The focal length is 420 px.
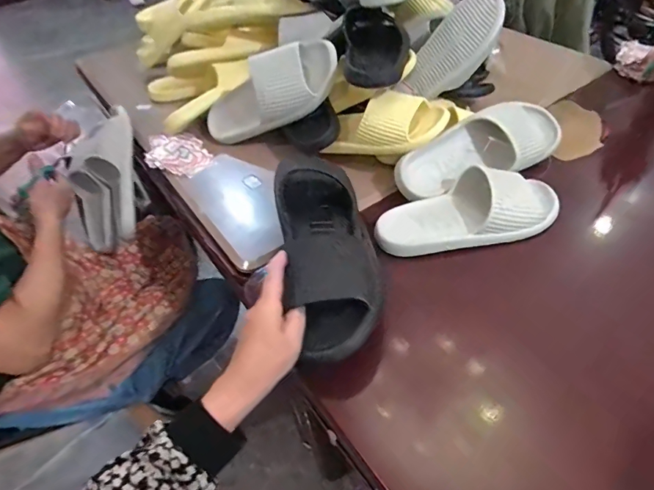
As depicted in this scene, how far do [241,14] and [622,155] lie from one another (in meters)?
0.74

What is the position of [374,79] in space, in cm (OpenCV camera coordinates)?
(7.2, -24.2, 60.6)

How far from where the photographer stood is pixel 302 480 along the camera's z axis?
1098 millimetres

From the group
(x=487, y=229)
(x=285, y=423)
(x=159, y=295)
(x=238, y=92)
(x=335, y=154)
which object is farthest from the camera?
(x=285, y=423)

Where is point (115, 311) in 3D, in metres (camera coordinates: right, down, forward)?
(-0.401, 0.128, 0.843)

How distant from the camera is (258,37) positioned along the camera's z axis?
33.67 inches

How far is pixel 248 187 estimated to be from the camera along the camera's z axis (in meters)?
0.72

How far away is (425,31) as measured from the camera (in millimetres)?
779

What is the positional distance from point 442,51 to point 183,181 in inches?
19.99

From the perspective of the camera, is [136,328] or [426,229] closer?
[426,229]

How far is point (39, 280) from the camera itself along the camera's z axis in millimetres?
706

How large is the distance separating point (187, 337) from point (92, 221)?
32.9 cm

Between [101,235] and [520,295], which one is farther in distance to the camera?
[101,235]

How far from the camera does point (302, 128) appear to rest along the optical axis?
708mm

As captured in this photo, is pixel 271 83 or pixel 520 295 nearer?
pixel 520 295

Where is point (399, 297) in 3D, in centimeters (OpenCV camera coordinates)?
(10.6, 7.6, 59.3)

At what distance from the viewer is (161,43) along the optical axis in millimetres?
1044

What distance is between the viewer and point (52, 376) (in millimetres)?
762

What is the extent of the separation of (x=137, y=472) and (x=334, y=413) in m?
0.32

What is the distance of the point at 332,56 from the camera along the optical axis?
69.1 centimetres

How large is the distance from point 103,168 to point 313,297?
0.65 metres

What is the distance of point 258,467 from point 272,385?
83.3cm

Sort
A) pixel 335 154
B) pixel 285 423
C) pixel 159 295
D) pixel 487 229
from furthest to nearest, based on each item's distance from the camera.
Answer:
pixel 285 423, pixel 159 295, pixel 335 154, pixel 487 229
